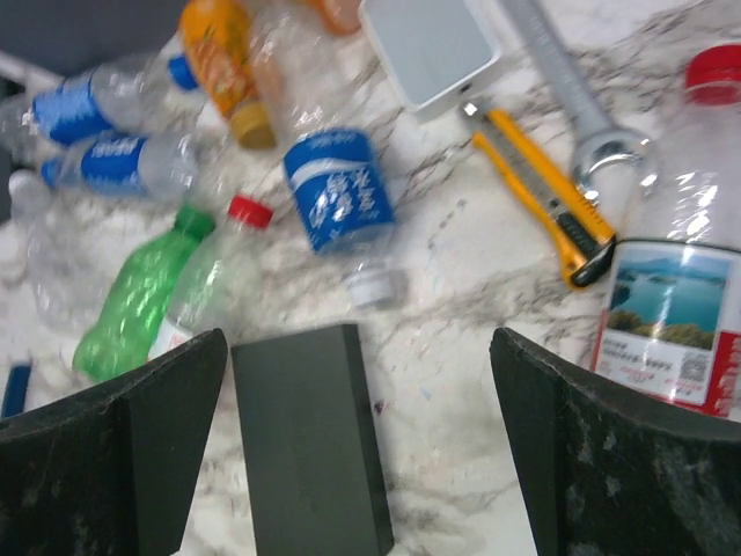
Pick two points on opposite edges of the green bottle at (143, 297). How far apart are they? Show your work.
Real size ~ 15.4 cm
Opposite edges: (97, 380), (192, 209)
Size in pixels = sqrt((192 - 97)**2 + (380 - 209)**2) = 196 px
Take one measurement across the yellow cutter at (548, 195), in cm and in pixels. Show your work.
Real size ~ 12.5 cm
Opposite edges: (491, 110), (601, 274)
Size in pixels = sqrt((601 - 491)**2 + (274 - 110)**2) = 197 px
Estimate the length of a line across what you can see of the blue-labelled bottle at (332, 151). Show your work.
Real size ~ 5.9 cm
Opposite edges: (285, 167), (368, 140)
Size in pixels = sqrt((368 - 285)**2 + (167 - 140)**2) = 87 px
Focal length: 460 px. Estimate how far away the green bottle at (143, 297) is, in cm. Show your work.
Distance from the camera = focal length * real size / size in pixels = 460 * 15.4 / 196 = 36.1 cm
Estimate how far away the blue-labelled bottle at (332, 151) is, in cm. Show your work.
Distance from the camera = focal length * real size / size in pixels = 460 * 5.9 / 87 = 31.2 cm
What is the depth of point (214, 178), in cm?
37.4
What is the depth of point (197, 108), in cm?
41.5
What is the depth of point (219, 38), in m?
0.335
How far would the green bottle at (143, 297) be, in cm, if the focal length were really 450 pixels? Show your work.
Distance from the camera = focal length * real size / size in pixels = 450 * 15.4 / 196 = 35.4 cm
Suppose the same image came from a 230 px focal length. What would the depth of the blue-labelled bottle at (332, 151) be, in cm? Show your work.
Distance from the camera = focal length * real size / size in pixels = 230 * 5.9 / 87 = 15.6 cm
